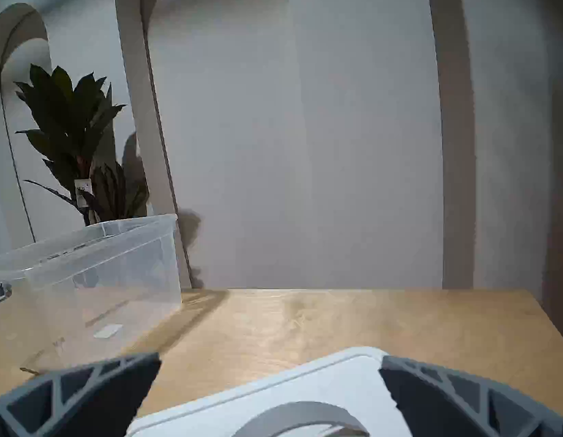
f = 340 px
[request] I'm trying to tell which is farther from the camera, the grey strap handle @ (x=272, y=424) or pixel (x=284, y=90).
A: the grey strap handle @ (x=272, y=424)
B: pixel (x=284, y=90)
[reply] B
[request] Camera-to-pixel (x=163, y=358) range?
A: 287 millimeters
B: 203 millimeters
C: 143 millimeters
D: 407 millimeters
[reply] D
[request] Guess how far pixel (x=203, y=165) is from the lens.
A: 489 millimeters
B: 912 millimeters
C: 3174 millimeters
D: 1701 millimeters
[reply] D
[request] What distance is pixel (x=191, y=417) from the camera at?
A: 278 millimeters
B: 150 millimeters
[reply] A
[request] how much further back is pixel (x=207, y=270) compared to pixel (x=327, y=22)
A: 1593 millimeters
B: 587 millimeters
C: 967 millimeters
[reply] B
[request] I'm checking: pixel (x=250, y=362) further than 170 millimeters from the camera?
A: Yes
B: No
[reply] A
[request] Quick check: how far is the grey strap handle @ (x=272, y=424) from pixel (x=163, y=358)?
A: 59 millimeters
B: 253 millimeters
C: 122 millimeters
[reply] B
